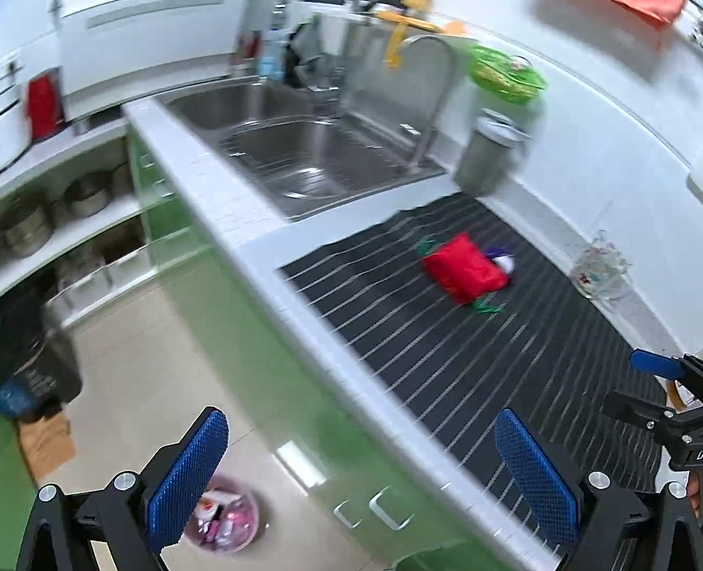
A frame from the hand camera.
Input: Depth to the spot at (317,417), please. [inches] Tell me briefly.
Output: The distance between the lens and the spot at (317,417) is 16 inches.
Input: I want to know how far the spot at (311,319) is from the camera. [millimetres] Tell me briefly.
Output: Along the camera's viewing axis, the spot at (311,319) is 333 millimetres out.
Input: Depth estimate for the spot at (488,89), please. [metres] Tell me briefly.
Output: The camera is separated from the spot at (488,89) by 0.48 metres.
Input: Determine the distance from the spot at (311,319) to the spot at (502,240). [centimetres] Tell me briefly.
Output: The distance separating the spot at (311,319) and the spot at (502,240) is roughly 38 centimetres.
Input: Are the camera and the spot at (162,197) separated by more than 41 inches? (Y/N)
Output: N
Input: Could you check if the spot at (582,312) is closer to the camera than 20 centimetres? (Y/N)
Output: N
